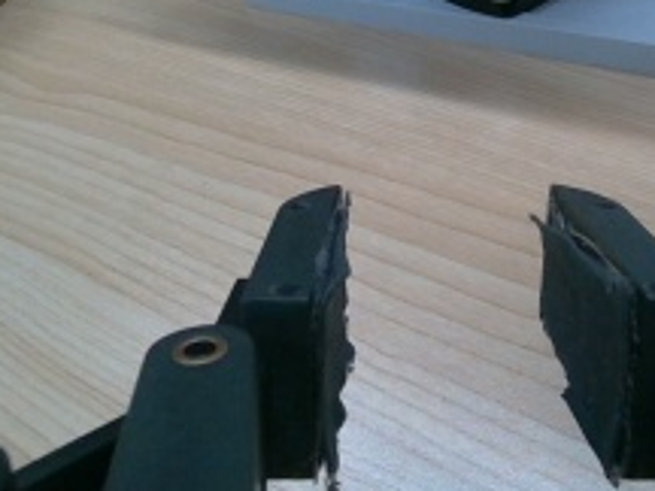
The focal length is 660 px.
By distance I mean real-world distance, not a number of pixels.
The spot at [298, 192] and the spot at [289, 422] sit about 15 cm from each other.
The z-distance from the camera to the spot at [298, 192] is 22 cm.
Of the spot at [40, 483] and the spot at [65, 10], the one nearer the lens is the spot at [40, 483].
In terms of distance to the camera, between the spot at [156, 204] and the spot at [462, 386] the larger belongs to the spot at [156, 204].
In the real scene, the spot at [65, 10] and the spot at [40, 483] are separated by 36 cm, point to point.
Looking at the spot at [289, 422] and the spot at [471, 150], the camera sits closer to the spot at [289, 422].
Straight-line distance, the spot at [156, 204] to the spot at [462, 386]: 13 cm.
